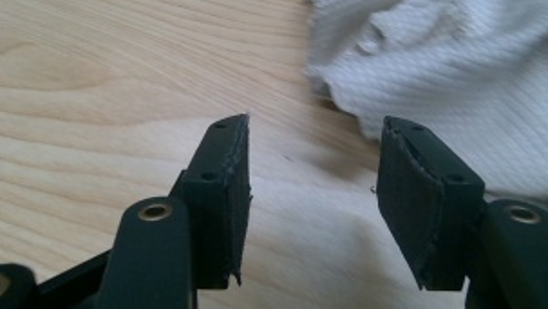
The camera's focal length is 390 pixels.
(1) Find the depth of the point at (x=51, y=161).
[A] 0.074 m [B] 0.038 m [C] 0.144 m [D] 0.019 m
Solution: C
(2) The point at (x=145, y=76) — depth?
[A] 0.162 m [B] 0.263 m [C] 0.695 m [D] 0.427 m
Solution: A
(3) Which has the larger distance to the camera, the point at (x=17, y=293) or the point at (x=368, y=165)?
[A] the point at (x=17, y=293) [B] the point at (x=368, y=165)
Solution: B
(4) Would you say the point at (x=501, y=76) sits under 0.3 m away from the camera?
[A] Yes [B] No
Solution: A
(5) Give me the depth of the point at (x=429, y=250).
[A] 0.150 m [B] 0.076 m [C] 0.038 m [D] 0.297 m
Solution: B
